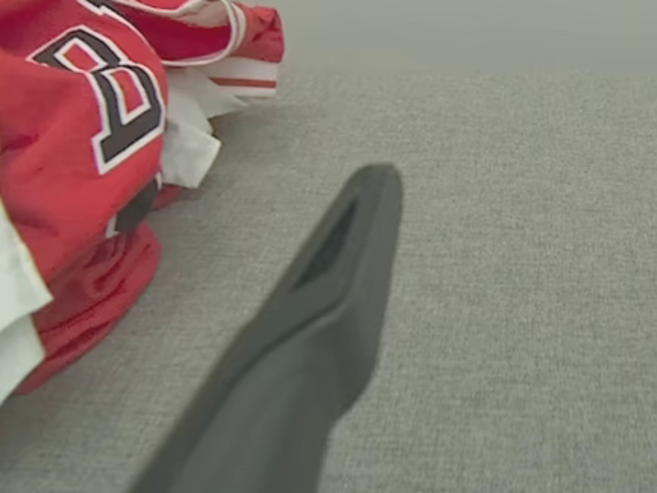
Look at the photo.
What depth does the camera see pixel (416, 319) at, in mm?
About 259 mm.
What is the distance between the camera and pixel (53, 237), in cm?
Somewhere near 25.0 cm.
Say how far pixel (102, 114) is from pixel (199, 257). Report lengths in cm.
I get 6.8 cm.
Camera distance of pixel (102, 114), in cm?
Depth: 25.9 cm.
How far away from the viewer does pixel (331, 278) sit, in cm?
The camera is 8.7 cm from pixel (331, 278).
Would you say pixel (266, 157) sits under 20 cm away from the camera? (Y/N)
N
